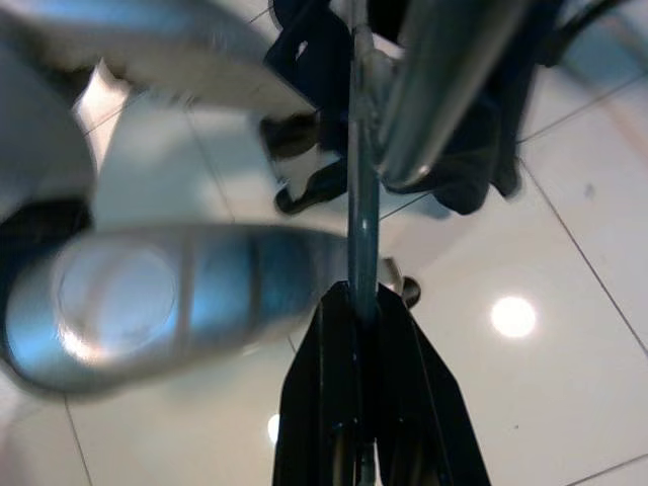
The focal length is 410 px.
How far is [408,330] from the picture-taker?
0.081 m

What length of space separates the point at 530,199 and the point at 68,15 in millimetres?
700

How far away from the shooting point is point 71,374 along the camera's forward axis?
0.190 metres

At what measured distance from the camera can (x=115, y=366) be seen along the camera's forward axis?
189 millimetres

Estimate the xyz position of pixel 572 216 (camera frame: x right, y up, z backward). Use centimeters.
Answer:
(42.8, 3.5, -69.6)

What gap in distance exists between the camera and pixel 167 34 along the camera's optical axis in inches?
12.78

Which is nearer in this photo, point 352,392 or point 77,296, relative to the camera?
point 352,392

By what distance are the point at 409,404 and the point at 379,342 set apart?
14mm

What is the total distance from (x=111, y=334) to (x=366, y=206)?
157mm

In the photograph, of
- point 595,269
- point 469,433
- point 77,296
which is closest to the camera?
point 469,433

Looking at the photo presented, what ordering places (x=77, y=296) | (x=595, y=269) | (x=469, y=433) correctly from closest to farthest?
(x=469, y=433), (x=77, y=296), (x=595, y=269)

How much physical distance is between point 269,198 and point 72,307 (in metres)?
0.649

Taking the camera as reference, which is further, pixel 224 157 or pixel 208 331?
pixel 224 157

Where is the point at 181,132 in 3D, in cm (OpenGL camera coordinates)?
(-30.8, 22.5, -87.3)

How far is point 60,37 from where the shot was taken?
28.7 centimetres

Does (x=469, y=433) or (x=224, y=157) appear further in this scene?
(x=224, y=157)

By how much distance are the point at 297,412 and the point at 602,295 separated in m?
0.767

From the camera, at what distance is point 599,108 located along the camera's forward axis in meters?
0.718

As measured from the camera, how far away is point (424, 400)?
0.222ft

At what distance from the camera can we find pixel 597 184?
2.280ft

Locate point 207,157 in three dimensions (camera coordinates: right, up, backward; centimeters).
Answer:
(-24.8, 16.7, -85.7)

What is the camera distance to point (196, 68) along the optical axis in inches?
14.21

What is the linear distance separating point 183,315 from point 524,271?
2.157 feet
